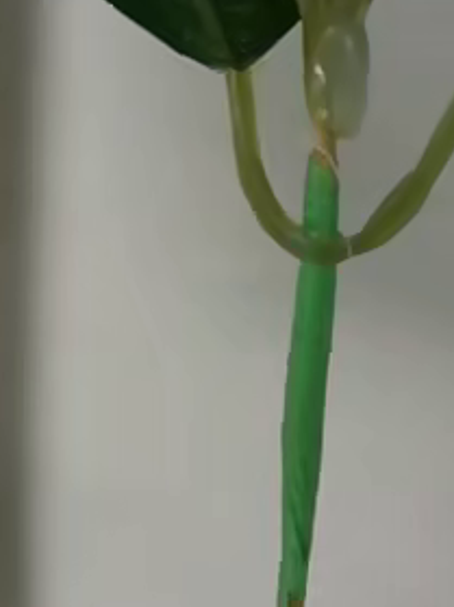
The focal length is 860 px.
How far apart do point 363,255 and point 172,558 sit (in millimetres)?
103

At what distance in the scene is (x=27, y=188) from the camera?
0.232 meters

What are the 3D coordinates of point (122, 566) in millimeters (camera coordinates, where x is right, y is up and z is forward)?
(-30, -77, 246)

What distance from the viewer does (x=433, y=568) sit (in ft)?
0.677

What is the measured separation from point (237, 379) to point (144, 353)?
0.027 metres

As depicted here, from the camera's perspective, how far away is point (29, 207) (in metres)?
0.233

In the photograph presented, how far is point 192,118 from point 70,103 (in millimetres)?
34

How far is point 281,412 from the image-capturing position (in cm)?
21.4

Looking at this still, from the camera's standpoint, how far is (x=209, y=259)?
8.46 inches

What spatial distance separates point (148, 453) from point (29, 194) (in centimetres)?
7.7

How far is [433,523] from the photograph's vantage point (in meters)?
0.204

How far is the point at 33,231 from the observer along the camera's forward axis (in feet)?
0.768

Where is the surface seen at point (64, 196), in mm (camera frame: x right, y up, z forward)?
(-42, 28, 228)

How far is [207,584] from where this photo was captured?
0.770 feet

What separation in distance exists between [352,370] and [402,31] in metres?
0.078

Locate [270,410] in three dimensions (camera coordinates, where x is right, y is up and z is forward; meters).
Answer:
(0.011, -0.027, 0.216)

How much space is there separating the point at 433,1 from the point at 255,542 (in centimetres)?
14.0

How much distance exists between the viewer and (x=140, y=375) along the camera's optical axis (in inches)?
9.05
